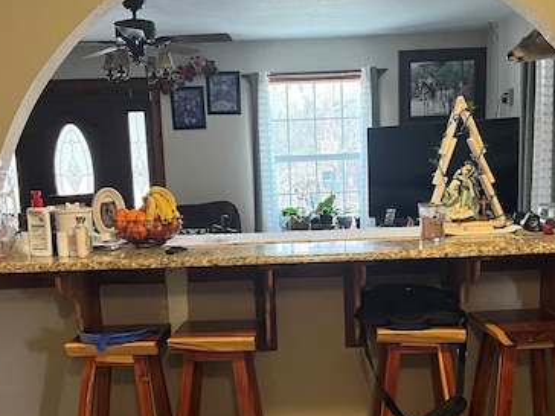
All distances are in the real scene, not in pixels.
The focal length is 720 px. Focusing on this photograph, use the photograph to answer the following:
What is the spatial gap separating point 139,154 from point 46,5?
14.4 ft

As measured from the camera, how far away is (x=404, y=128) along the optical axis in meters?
5.79

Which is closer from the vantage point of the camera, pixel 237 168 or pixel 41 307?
pixel 41 307

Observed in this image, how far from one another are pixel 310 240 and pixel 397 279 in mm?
341

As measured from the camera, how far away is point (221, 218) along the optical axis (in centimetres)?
644

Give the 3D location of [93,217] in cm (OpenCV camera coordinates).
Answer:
(-60, 3, 238)

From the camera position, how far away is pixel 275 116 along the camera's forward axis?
22.3 ft

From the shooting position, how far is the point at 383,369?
88.6 inches

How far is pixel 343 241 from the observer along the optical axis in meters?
2.36

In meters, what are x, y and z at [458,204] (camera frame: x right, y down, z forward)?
(0.62, -0.01, 2.46)

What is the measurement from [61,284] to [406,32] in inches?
195

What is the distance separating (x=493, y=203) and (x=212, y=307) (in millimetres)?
1036

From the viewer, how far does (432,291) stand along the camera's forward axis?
2335 mm

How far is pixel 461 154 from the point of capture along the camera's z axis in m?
4.56

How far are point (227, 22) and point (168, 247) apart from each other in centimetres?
382

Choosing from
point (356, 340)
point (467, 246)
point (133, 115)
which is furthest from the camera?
point (133, 115)

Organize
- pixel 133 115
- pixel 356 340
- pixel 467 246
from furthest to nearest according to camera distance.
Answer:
pixel 133 115
pixel 356 340
pixel 467 246

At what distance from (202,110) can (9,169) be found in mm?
4306

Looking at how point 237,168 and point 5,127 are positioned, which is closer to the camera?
point 5,127

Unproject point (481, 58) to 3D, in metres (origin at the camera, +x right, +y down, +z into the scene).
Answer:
(1.79, -1.31, 6.43)

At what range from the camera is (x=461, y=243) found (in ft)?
7.20

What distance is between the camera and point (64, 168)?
22.0 feet

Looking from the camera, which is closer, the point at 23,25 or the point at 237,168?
the point at 23,25
